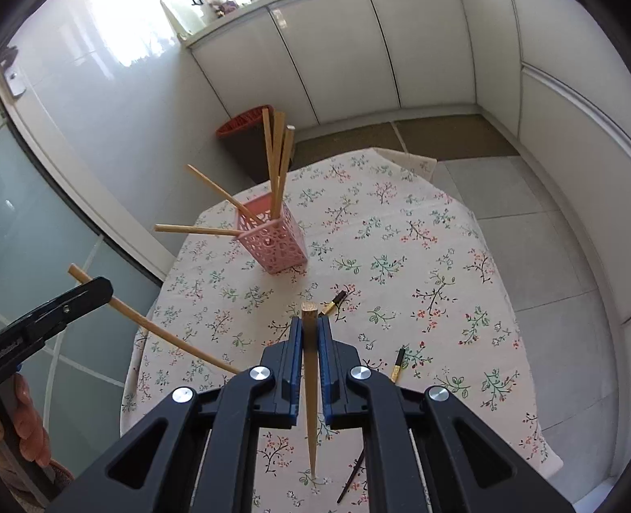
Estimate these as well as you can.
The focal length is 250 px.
Q1. Depth of the surface at <432, 192> from the viewer in meters? Use a full sentence.
A1. Looking through the camera, the surface at <432, 192> is about 0.39 meters away.

Q2. Depth to the surface at <333, 412>, please. [meters] Use a full sentence.
A2. The surface at <333, 412> has a depth from the camera of 0.06 meters.

Q3. What's the distance to the surface at <307, 181> from the camera position in meters? Use a full sentence.
A3. The z-distance from the camera to the surface at <307, 181> is 0.49 meters.

Q4. Tell me the distance from the camera to the surface at <137, 305>. [meters] Use a full sentence.
A4. Seen from the camera, the surface at <137, 305> lies at a depth of 0.44 meters.

Q5. What's the depth to the surface at <444, 237> in meters? Use a full sentence.
A5. Seen from the camera, the surface at <444, 237> lies at a depth of 0.33 meters.

Q6. What's the front-to-back distance from the surface at <452, 383> to the surface at <454, 170>, relative to the camera in meters? Use a full sentence.
A6. Depth-wise, the surface at <454, 170> exceeds the surface at <452, 383> by 0.54 meters.

